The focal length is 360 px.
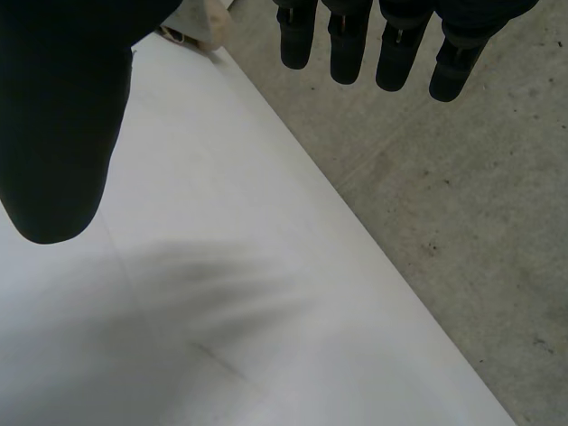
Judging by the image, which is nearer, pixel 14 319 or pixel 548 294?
pixel 14 319

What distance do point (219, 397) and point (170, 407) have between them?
0.03 meters

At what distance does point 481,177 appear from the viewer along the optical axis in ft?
1.97

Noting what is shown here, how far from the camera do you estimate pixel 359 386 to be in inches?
12.10

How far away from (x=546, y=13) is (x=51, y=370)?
76.9 centimetres

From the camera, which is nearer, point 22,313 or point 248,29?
point 22,313

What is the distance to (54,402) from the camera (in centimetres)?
14.7

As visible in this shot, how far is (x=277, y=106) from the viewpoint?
830 mm

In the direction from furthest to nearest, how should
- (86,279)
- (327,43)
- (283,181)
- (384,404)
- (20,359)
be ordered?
1. (327,43)
2. (283,181)
3. (384,404)
4. (86,279)
5. (20,359)

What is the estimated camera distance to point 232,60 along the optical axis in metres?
0.90

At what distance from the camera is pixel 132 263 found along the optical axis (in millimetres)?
223

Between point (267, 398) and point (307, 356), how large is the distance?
0.214 feet

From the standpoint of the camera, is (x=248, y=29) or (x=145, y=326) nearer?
(x=145, y=326)

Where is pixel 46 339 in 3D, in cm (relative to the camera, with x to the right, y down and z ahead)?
(-10.8, 5.8, 16.0)

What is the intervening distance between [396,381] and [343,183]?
43.6 cm

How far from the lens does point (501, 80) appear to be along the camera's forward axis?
1.942 ft

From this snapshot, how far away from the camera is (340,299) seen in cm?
39.9

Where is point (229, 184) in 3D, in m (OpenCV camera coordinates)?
(-0.060, -0.031, 0.393)

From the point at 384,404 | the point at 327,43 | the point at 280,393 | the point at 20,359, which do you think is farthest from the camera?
the point at 327,43

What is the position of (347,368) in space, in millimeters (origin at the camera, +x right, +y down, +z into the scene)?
(55, 137, 313)

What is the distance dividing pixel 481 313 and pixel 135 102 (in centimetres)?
60.0

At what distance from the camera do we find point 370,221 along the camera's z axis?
69.7cm

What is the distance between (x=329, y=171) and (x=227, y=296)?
526 mm
